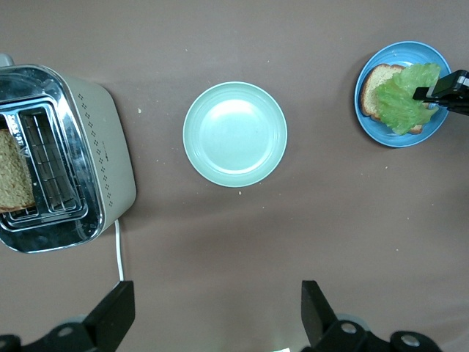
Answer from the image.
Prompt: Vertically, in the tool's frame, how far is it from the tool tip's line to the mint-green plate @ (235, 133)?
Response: Up 117 mm

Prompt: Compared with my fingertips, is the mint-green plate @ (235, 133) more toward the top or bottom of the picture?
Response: Top

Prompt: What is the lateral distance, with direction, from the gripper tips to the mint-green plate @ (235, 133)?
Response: Right 7 mm

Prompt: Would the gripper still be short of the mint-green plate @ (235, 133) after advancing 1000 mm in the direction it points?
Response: No

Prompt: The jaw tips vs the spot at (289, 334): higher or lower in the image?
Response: Higher

